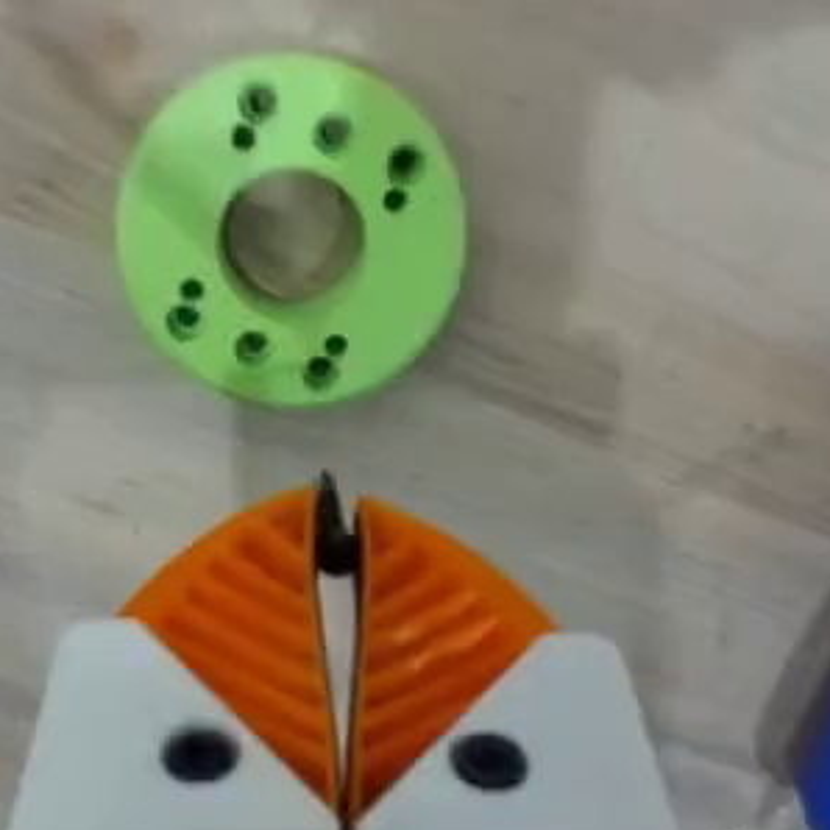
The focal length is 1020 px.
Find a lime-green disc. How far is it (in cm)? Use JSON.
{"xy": [288, 112], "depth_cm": 24.1}
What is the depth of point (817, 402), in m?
0.30
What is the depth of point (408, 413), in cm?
29.7
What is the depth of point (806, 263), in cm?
27.8
